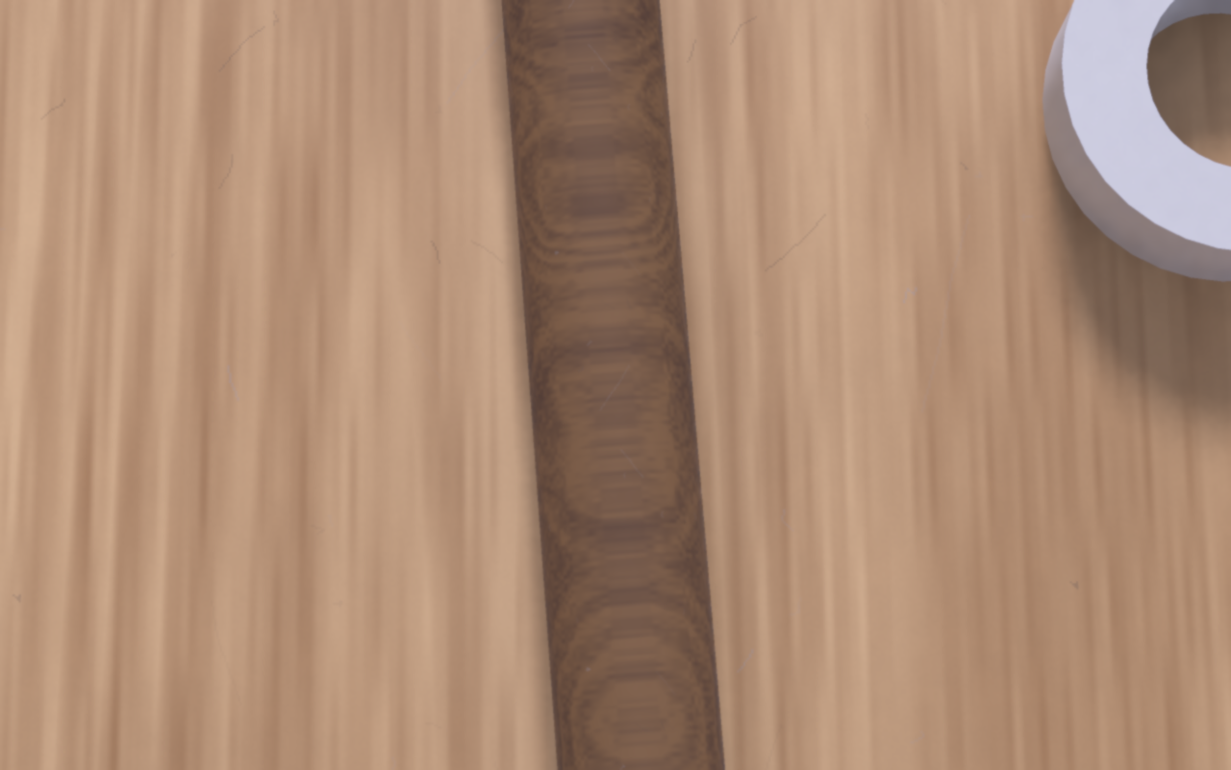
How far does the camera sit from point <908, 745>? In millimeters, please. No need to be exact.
399 mm
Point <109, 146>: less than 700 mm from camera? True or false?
true
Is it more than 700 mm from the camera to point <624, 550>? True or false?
false
